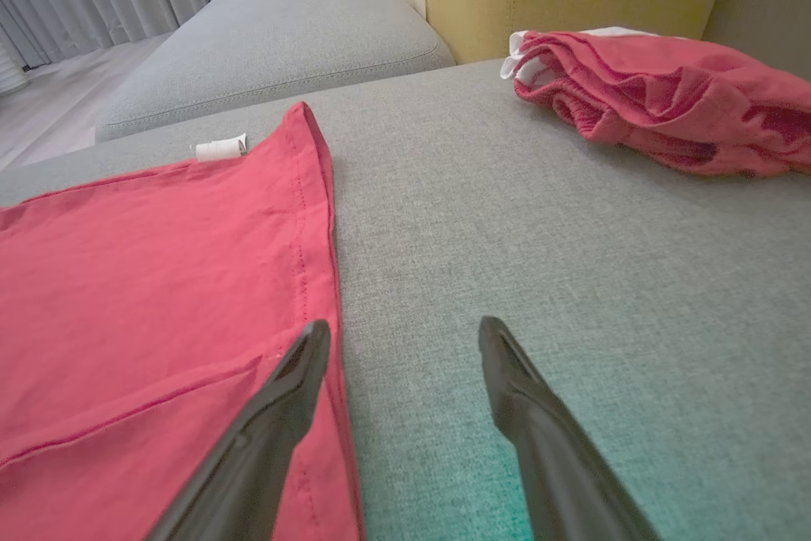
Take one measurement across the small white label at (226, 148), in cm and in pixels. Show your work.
Physical span ≈ 3.0 cm
Endpoints: (195, 155), (243, 145)
Apparent span = √((243 - 195)² + (155 - 145)²) = 49 px
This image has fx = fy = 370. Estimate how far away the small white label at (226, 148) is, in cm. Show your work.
Distance from the camera = focal length · physical span / apparent span = 370 · 3.0 / 49 = 22.7 cm
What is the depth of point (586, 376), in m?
0.122
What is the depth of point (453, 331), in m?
0.137
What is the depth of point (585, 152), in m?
0.202
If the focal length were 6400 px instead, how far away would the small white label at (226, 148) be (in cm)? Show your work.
Distance from the camera = focal length · physical span / apparent span = 6400 · 3.0 / 49 = 391.8 cm
